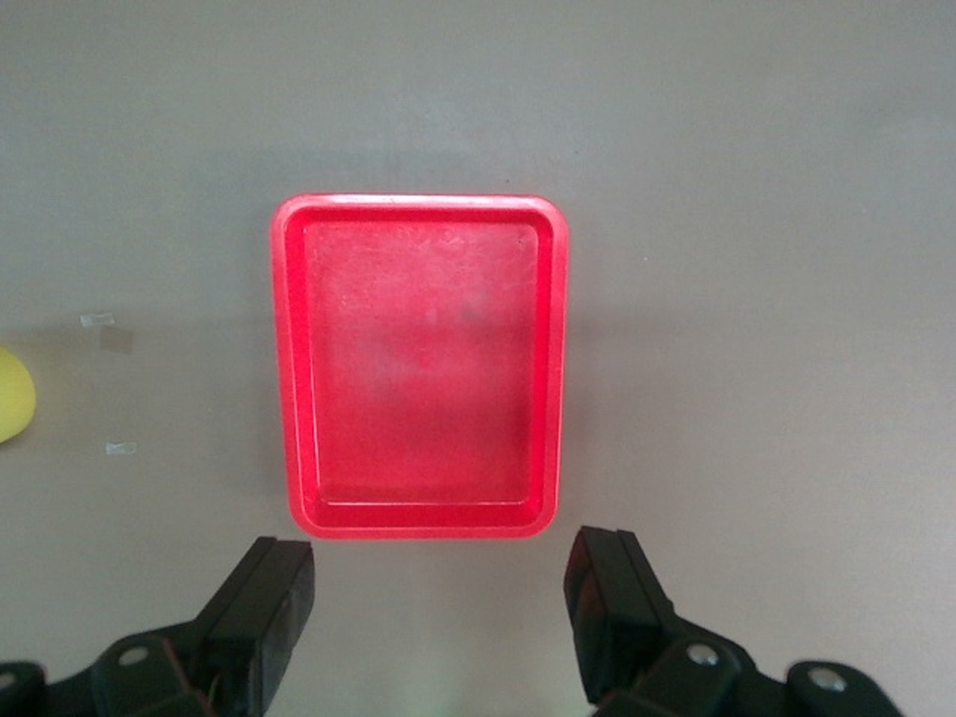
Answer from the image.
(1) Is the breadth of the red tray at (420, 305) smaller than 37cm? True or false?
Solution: true
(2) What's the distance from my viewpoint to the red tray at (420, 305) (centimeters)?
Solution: approximately 55.2cm
